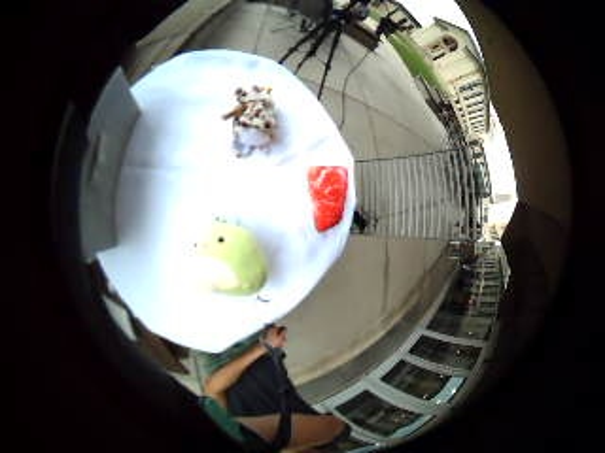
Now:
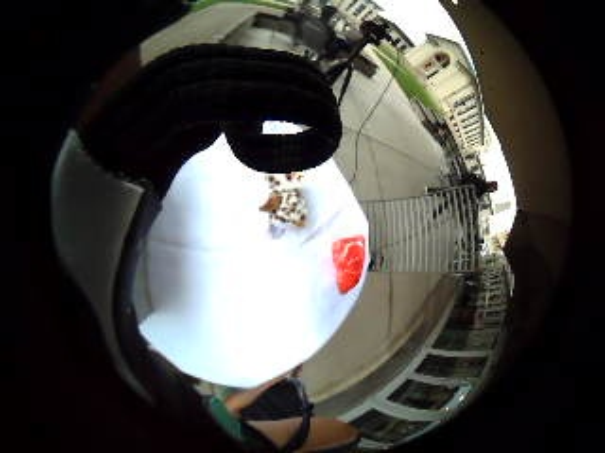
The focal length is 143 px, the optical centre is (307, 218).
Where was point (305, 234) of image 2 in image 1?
[277, 158]
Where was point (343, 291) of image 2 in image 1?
[321, 229]
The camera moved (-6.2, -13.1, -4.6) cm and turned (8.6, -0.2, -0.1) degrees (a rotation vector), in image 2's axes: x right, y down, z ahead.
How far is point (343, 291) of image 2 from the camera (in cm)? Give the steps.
In image 1: (321, 229)
Lens distortion: too large to triangulate
Estimated depth ~ 36.6 cm
